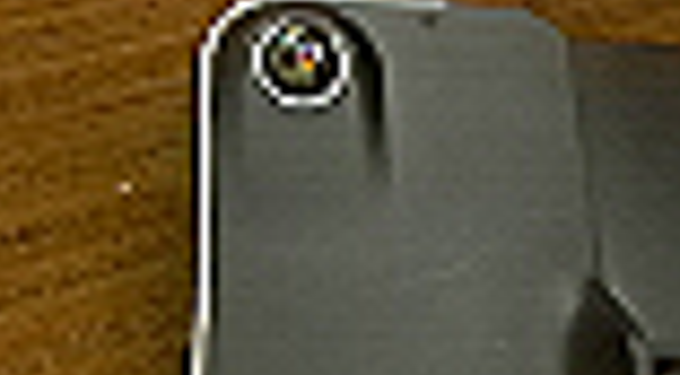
> Would you say point (309, 82) sits under 900 millimeters away from the camera? (yes/no)
yes
> How far off is point (536, 231) from point (448, 283)? Measure in millimeters. A rough figure will do.
64
> How far is point (318, 82) from me, looking through this camera? Measure in millimeters. A rough figure will do.
484
